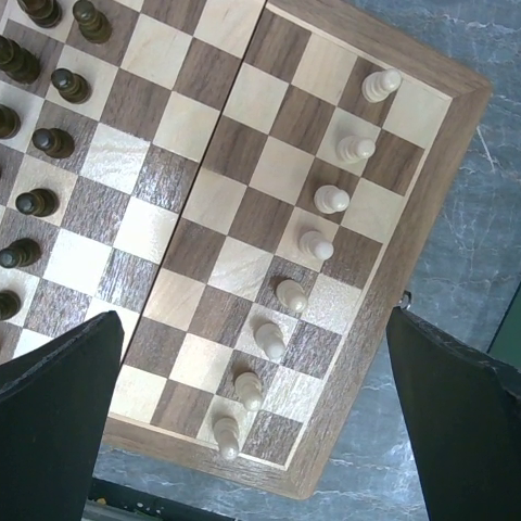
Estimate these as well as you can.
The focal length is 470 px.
Q: If the pale pawn @ (382, 81) were pushed a little toward the left edge of the frame, would it get farther from the centre?
A: No.
Q: If someone said the camera shows the pale pawn @ (382, 81) on the gripper's right, would you agree or disagree?
A: Agree.
